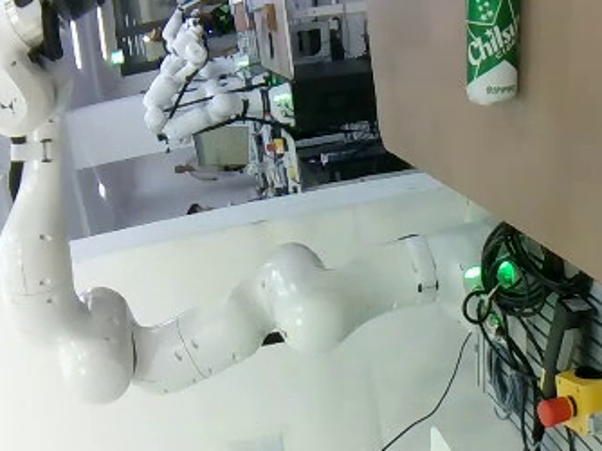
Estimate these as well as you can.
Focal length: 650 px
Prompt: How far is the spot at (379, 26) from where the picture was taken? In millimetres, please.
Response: 1045

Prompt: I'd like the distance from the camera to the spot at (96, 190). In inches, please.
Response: 241.4

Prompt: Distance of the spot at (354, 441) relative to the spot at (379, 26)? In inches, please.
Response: 63.0

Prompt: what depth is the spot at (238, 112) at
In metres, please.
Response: 3.051

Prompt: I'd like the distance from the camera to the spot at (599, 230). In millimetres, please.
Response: 531

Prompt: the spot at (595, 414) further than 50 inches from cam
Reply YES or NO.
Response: NO

